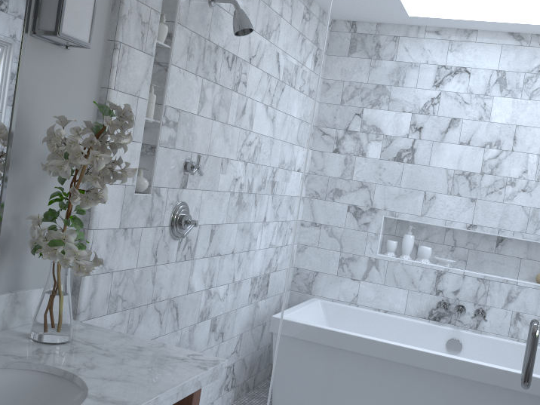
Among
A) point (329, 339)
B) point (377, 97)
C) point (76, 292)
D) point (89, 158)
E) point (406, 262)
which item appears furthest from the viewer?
point (377, 97)

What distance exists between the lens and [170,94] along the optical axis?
5698mm

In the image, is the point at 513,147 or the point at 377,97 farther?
the point at 377,97

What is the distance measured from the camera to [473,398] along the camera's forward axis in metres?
4.70

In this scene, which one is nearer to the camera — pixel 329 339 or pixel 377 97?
pixel 329 339

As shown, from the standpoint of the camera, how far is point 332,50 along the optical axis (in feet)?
23.4

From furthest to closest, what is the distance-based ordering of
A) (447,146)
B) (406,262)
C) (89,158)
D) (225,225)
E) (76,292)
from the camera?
(447,146), (406,262), (225,225), (76,292), (89,158)

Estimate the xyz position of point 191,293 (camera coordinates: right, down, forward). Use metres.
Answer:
(-0.60, 0.70, 5.15)

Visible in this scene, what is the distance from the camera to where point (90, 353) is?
191 centimetres

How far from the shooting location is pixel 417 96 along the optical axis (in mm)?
6657

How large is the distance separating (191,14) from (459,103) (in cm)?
270

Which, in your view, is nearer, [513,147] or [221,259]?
[221,259]

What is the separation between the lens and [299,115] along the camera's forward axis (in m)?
6.62

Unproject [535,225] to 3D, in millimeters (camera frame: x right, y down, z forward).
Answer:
(2336, 206, 5860)

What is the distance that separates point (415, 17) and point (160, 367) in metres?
5.80

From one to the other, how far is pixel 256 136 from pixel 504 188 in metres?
2.30

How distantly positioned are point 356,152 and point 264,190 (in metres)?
1.14

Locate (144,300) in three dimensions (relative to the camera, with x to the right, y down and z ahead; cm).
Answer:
(-92, 72, 492)

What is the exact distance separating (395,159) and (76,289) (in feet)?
15.0

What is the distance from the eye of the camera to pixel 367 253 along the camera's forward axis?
609 centimetres

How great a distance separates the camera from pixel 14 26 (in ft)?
6.04

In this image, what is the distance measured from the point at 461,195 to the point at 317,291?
159 cm

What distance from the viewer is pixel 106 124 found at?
1750mm
